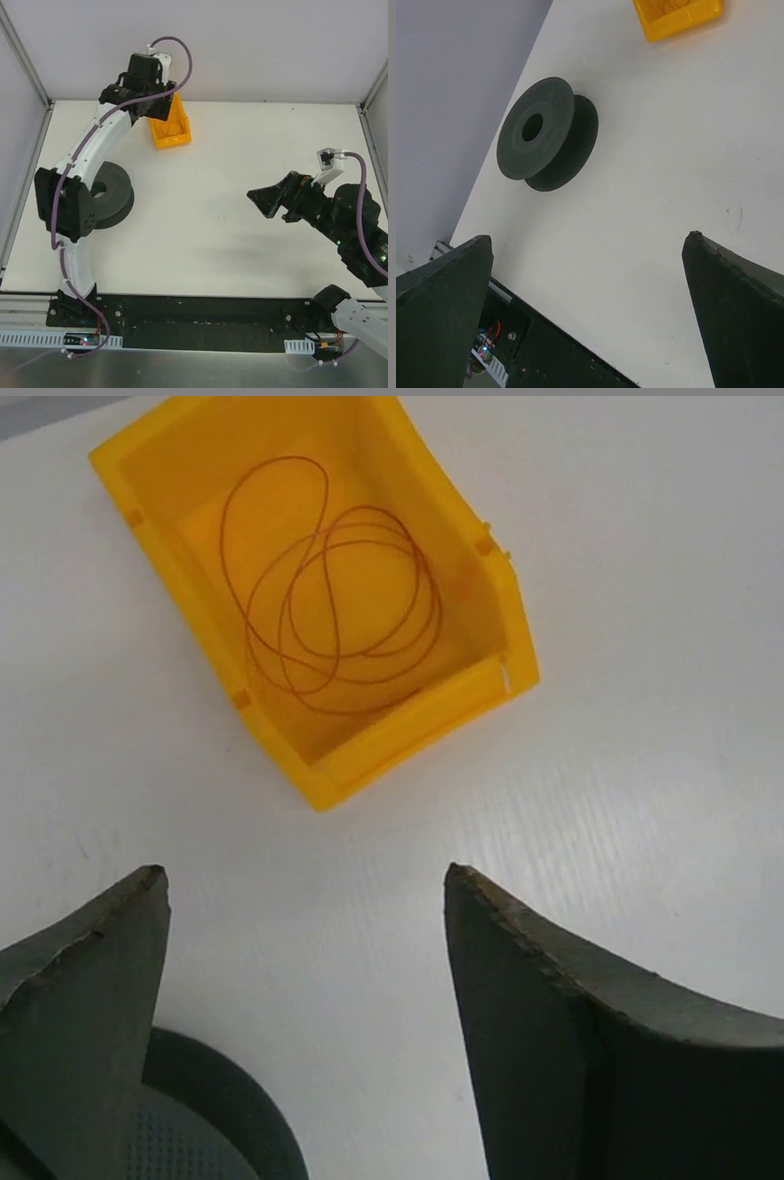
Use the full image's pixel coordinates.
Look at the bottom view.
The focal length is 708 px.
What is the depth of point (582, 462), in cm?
35.1
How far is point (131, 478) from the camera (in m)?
0.308
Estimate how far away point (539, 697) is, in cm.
35.5
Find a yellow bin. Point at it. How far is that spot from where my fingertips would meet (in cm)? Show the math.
Where the fingertips would meet: at (304, 887), depth ≈ 14.9 cm
Yellow bin: at (464, 706), depth ≈ 32.1 cm
Ahead = object depth - fingertip depth = 32.1 - 14.9 = 17.2 cm
Right of the fingertips ≈ 7.1 cm
Down from the fingertips ≈ -6.1 cm
Straight-line distance = √(ahead² + right² + down²) = √(17.2² + 7.1² + (-6.1)²) = 19.6 cm
